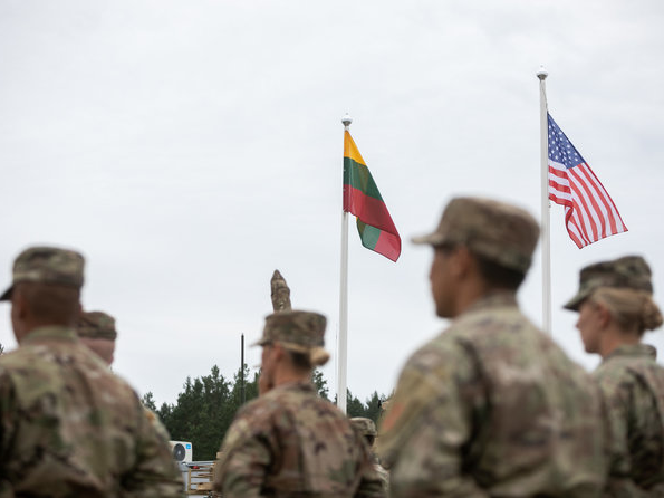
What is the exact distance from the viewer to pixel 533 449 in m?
2.96

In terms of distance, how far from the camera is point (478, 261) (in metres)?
3.25

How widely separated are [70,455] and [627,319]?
2.92 metres

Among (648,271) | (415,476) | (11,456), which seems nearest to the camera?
(415,476)

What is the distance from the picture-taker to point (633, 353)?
4.75 meters

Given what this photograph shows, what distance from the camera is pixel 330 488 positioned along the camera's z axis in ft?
17.4

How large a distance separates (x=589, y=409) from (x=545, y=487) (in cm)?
36

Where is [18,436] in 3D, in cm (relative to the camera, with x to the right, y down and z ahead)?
(-128, 76, 367)

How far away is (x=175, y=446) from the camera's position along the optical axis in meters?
30.6

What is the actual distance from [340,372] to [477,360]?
13.6 metres

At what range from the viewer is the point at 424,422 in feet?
9.44

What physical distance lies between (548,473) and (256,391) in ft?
237

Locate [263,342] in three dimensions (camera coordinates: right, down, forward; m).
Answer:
(-0.44, 0.60, 5.82)

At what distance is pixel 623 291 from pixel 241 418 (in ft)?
7.46

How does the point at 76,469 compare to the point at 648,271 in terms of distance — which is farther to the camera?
the point at 648,271

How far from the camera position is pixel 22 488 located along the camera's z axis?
367 cm

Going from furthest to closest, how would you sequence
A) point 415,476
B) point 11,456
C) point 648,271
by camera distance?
point 648,271 → point 11,456 → point 415,476

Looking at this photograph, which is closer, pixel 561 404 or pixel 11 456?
pixel 561 404

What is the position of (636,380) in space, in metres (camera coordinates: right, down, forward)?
(1.57, 0.67, 4.63)

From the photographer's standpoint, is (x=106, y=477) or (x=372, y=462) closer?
(x=106, y=477)

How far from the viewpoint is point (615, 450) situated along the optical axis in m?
4.21

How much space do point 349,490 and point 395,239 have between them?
12234 mm

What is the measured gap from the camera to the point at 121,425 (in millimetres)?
4036
